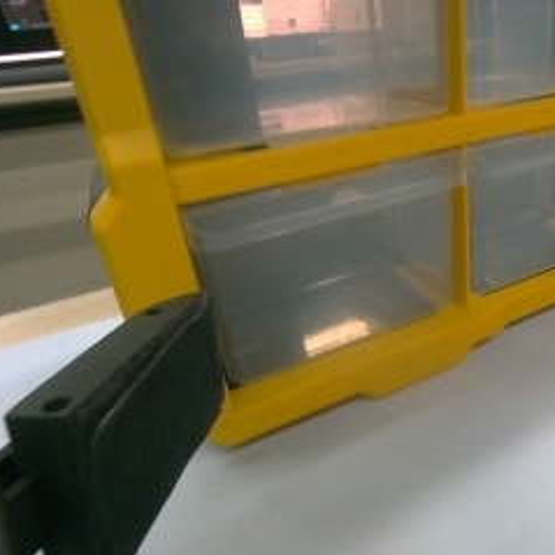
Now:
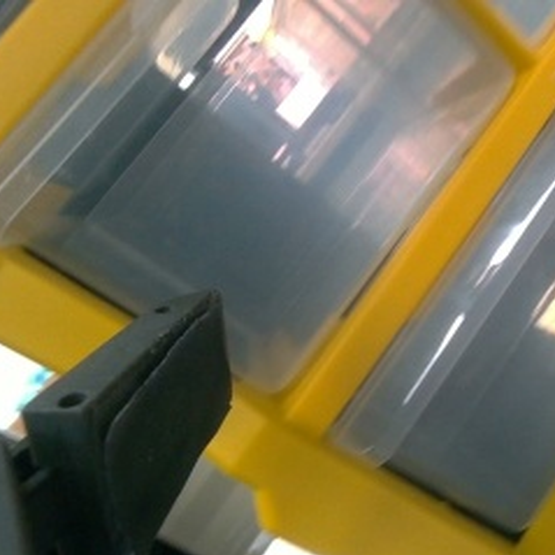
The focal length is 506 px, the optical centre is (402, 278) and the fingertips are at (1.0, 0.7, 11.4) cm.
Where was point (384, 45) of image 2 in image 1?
[387, 42]
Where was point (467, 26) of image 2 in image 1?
[443, 69]
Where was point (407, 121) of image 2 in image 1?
[360, 90]
